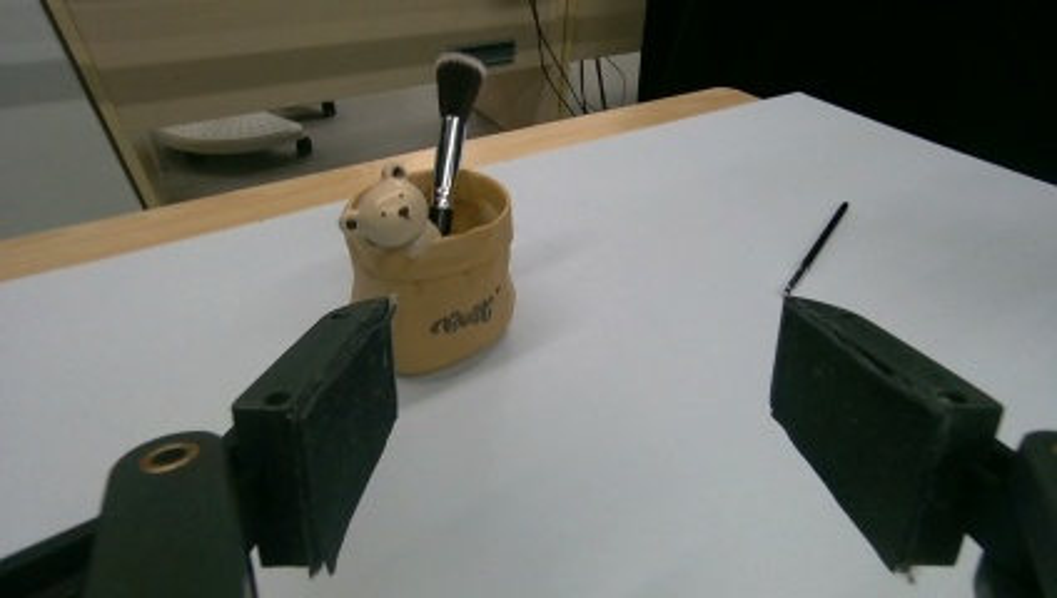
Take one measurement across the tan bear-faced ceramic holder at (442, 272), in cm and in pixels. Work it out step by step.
Real size ≈ 10.1 cm
Opposite edges: (424, 174), (431, 371)
Size in the image = sqrt((431 - 424)^2 + (371 - 174)^2) = 197 px
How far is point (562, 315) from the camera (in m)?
0.313
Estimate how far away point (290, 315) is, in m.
0.305
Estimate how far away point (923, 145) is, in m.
0.524
